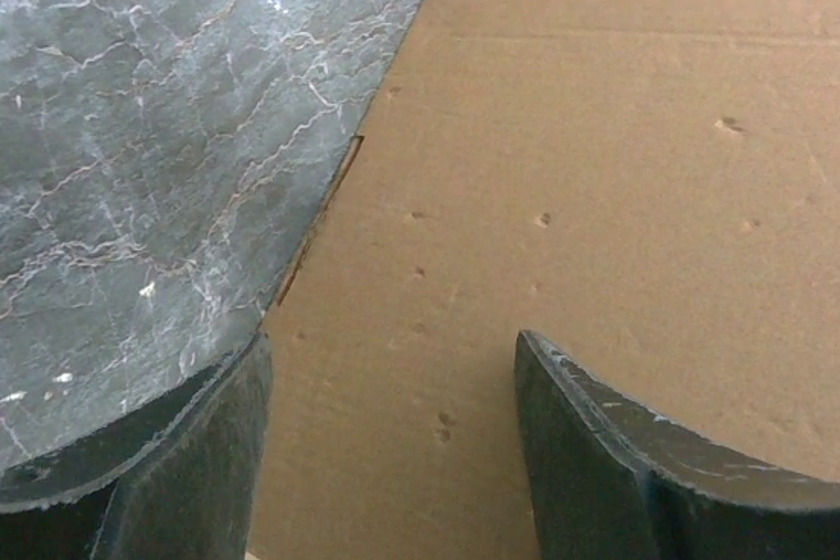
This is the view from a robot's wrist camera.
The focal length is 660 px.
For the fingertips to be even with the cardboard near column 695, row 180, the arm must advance 3.6 cm.
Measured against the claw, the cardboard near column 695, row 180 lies right.
